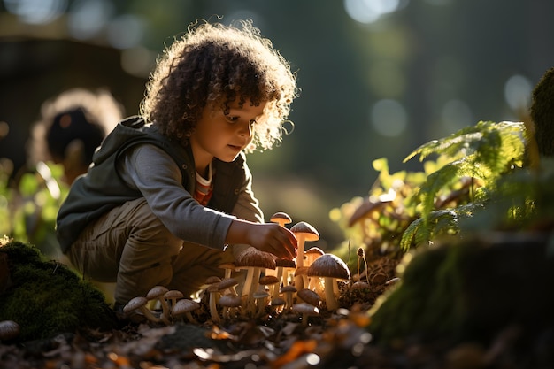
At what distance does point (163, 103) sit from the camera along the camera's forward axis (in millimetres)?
4578

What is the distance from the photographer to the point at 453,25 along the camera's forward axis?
135ft

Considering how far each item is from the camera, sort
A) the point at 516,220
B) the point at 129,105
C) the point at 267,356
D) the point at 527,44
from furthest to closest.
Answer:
the point at 527,44 → the point at 129,105 → the point at 516,220 → the point at 267,356

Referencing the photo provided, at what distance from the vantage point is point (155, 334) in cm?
302

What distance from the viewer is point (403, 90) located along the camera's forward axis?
3997 cm

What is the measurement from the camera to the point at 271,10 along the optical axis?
39.2 metres

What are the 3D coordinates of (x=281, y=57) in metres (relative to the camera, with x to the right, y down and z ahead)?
(0.04, -1.07, 4.85)

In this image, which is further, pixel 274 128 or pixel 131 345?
pixel 274 128

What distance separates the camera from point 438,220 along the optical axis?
3744 mm

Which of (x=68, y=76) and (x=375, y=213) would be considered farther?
(x=68, y=76)

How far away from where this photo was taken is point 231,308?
3.79 metres

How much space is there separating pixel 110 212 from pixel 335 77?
3642cm

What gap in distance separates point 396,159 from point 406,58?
25.2 ft

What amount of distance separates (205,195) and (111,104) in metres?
6.07

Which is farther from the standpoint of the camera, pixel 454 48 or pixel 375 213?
pixel 454 48

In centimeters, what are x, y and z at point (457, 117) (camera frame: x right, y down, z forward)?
(1284, -477, 4066)

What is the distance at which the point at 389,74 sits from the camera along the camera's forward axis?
3953 cm

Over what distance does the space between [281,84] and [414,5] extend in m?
39.8

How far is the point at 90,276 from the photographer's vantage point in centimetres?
479

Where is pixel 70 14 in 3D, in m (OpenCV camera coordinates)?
(-10.95, -9.00, 30.34)

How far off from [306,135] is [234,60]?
33.7 metres

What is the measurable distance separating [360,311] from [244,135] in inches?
63.8

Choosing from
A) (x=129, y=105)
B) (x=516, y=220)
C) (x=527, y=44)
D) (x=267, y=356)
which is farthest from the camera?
(x=527, y=44)
